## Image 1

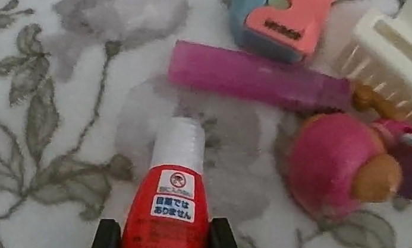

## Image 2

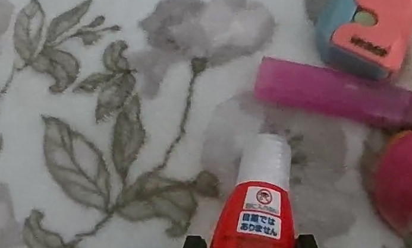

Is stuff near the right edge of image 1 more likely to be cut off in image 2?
yes

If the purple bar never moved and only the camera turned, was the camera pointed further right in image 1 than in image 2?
yes

